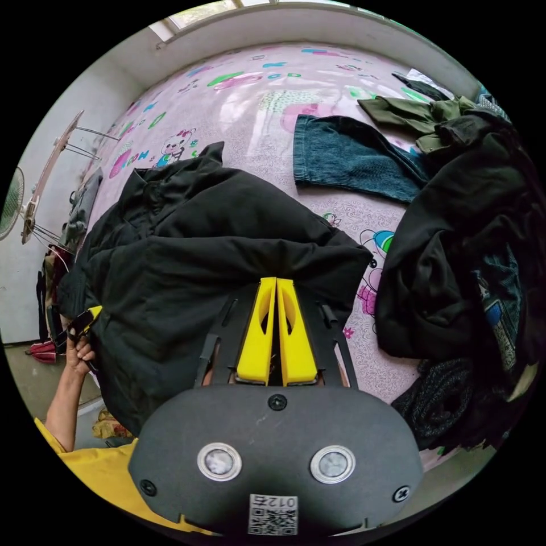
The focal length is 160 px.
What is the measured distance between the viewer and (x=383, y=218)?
19.6 cm

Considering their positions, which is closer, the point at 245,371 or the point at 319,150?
the point at 245,371

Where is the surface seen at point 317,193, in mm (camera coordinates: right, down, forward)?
(64, -126, 212)

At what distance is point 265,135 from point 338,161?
155mm

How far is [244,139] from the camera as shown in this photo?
241 mm

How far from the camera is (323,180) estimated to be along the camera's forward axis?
20.0 centimetres

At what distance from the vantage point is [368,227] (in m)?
0.199

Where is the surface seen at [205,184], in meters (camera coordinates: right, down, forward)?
(-0.098, -0.133, 0.191)

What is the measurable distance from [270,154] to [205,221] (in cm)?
17.3

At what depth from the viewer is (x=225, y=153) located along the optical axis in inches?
9.67

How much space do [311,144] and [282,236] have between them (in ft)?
0.624

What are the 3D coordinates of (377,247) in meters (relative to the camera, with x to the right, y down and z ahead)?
(0.147, -0.045, 0.196)

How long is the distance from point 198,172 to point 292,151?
6.24 inches

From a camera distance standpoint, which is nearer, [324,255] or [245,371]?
[245,371]

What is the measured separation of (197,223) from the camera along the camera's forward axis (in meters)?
0.180

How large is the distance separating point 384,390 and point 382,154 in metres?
0.398

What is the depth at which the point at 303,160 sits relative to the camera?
20.5 cm

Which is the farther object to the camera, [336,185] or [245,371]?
[336,185]

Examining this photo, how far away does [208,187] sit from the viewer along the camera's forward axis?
0.192 m

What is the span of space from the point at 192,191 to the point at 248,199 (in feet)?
0.333

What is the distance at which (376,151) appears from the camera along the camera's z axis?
191 mm

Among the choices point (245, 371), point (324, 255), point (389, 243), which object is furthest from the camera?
point (389, 243)

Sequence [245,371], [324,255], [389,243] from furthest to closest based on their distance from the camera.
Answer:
[389,243] → [324,255] → [245,371]
